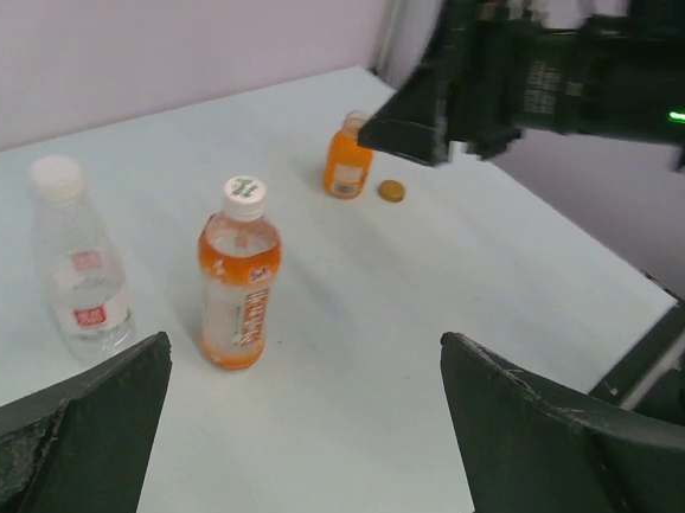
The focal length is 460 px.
- Does the distance from the fingertips to the tall orange-drink bottle @ (238, 243), in a straight line, come to more than 10 cm?
- Yes
- is the robot hand on the right or left of the white cap @ (243, 190) in this shot?
- Right
- Advancing 10 cm: do the gripper fingertips pass the white cap @ (243, 190)?
- No
